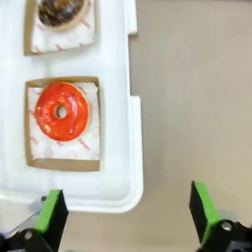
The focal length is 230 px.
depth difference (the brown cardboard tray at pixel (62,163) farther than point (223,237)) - 10.9 in
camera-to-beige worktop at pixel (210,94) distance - 13.4 in
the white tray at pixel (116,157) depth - 14.2 in
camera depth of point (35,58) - 14.9 in
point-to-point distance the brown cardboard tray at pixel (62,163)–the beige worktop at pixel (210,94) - 10.3 in
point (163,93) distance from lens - 13.8 in
